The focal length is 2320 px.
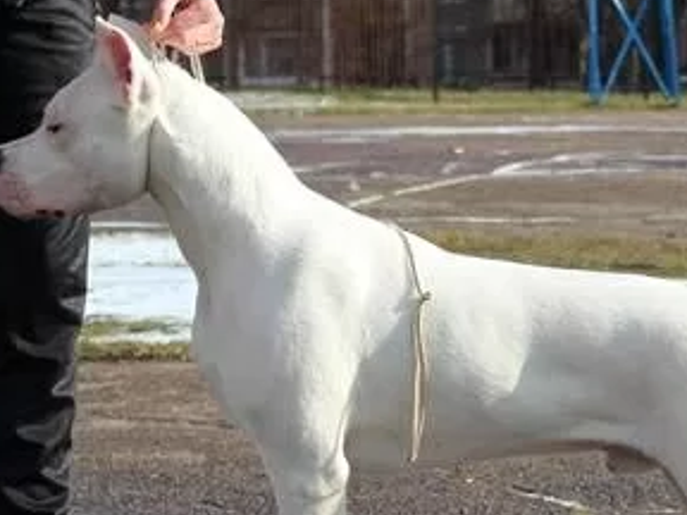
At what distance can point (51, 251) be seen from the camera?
4680mm

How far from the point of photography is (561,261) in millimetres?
11802

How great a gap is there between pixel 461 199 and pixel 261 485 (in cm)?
982

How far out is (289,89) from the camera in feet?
142

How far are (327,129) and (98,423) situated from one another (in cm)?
1982

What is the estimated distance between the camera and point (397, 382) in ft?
13.6

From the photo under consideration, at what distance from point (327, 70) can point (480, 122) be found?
14.8 meters

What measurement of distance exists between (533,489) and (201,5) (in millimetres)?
2444

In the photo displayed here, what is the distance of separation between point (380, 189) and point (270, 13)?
2704cm

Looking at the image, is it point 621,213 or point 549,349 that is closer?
point 549,349

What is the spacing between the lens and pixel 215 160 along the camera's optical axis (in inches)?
166

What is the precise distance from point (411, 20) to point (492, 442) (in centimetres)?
3958

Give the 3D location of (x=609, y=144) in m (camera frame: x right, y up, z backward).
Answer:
(2.72, 1.16, -23.73)

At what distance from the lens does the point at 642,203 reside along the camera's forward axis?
1597 cm

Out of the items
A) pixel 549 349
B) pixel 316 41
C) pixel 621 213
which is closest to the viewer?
pixel 549 349

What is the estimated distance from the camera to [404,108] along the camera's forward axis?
34044 millimetres

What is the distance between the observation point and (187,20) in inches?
175

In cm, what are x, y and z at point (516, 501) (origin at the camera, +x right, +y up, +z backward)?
(48, -68, -639)

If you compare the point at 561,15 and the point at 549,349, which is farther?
the point at 561,15

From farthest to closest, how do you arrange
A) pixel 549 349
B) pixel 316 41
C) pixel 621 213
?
pixel 316 41
pixel 621 213
pixel 549 349

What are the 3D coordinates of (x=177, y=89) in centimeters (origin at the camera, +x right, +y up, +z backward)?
(-30, 30, -422)

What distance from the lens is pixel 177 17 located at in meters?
4.44
